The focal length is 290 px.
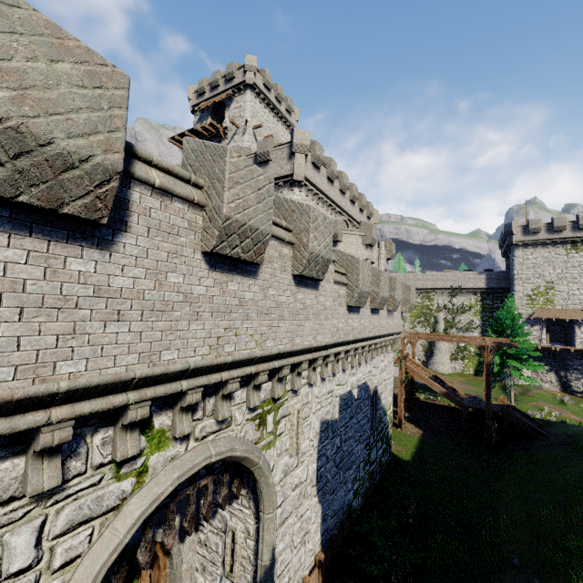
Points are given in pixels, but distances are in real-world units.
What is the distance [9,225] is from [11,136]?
0.88 meters

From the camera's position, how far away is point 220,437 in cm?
614

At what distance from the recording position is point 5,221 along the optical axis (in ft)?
9.64

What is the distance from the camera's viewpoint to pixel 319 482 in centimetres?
1023

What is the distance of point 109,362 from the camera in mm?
3789

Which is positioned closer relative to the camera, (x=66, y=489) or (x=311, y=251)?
(x=66, y=489)

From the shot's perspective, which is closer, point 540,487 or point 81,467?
point 81,467

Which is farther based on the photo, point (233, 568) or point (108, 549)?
point (233, 568)

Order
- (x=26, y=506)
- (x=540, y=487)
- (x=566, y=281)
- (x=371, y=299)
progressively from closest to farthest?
(x=26, y=506), (x=371, y=299), (x=540, y=487), (x=566, y=281)

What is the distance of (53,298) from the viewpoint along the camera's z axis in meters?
3.28

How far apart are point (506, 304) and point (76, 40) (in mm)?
34314

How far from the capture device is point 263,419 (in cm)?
743

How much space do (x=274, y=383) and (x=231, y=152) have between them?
5.50m

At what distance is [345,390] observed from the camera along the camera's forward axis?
12.3 meters

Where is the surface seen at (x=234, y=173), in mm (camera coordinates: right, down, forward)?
(-976, -2022, 4996)

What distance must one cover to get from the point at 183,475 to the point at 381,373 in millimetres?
14079

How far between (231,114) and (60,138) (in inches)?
1539

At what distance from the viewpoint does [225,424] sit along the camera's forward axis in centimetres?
627

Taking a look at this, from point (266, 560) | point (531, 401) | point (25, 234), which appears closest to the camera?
point (25, 234)

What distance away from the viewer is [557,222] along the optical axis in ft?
127

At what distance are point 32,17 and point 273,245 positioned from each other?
15.9 ft

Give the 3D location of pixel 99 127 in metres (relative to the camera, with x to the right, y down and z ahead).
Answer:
(-2.10, -1.80, 3.19)

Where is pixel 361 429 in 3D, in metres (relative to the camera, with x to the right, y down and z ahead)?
(3.36, 6.66, 14.07)
